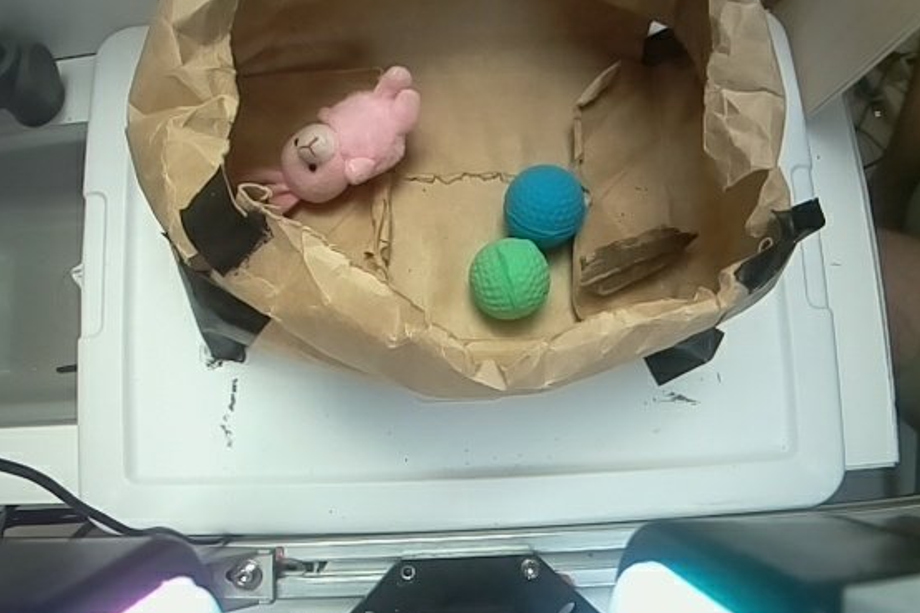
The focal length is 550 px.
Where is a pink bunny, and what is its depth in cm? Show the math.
Location: (352, 143)
Edges: (271, 189), (419, 100)
Size in pixels = √((419 − 271)² + (189 − 100)²) = 173 px
Physical size ≈ 8.8 cm
Distance = focal length × physical size ÷ size in pixels = 550 × 8.8 ÷ 173 = 28.0 cm
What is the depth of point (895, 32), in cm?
21.9
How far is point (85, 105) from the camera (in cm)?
31.9
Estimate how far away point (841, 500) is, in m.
0.28
